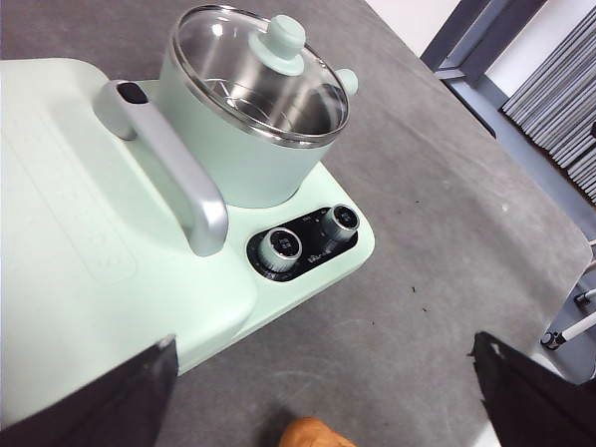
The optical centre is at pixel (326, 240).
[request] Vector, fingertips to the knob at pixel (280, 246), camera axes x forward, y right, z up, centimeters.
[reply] (24.8, -3.9, 2.4)
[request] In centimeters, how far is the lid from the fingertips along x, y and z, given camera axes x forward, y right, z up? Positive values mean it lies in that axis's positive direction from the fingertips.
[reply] (30.5, -9.0, 20.9)
